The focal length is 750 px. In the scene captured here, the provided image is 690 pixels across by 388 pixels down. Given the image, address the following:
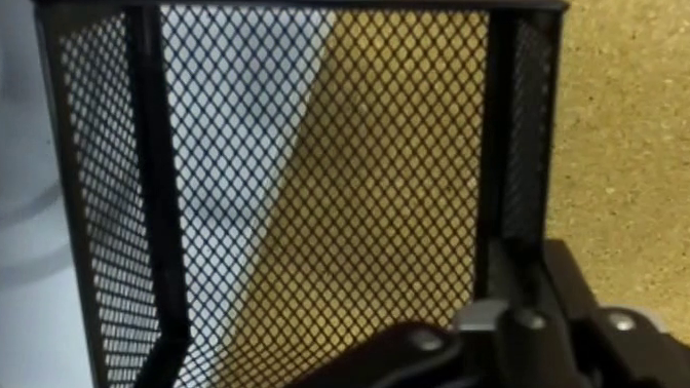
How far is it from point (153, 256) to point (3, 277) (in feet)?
0.50

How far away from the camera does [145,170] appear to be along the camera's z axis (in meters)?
0.21

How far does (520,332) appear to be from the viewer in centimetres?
12.2

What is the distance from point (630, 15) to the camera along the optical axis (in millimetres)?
285

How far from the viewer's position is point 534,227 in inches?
6.54

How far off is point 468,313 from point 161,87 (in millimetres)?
117

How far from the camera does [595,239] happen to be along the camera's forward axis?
32.1 centimetres

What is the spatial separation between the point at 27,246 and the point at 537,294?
25.7cm

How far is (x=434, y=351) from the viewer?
116 millimetres

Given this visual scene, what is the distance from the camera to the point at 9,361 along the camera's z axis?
35.9cm

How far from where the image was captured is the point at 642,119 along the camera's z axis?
0.978ft

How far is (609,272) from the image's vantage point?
32.5 cm

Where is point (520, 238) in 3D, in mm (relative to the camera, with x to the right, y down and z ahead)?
(39, 10, 164)

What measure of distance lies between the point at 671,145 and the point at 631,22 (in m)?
0.05

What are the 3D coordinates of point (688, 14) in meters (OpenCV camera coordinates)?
(0.131, -0.069, 0.280)

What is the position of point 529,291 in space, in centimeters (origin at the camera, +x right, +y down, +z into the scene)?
(3.5, 1.8, 13.9)

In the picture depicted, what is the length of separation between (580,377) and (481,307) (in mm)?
40

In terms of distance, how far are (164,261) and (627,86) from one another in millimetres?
190
